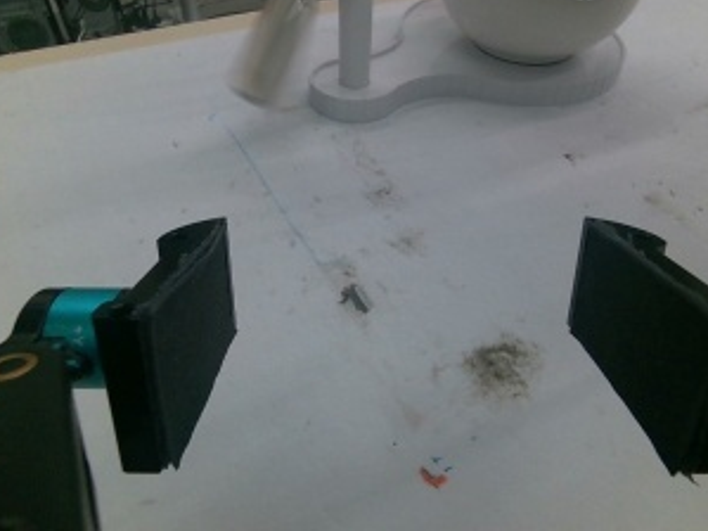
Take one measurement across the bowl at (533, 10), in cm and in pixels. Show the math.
Real size ≈ 11.2 cm
Edges: (448, 13), (628, 13)
Size in pixels = 628 - 448 = 180 px
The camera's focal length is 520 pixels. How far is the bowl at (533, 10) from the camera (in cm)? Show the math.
Depth = focal length · real size / size in pixels = 520 · 11.2 / 180 = 32.4 cm
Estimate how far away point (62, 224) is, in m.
0.254
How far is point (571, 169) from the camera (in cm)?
29.6
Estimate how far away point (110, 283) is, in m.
0.229
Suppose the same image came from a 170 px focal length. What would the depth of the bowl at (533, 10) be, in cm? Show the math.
Depth = focal length · real size / size in pixels = 170 · 11.2 / 180 = 10.6 cm
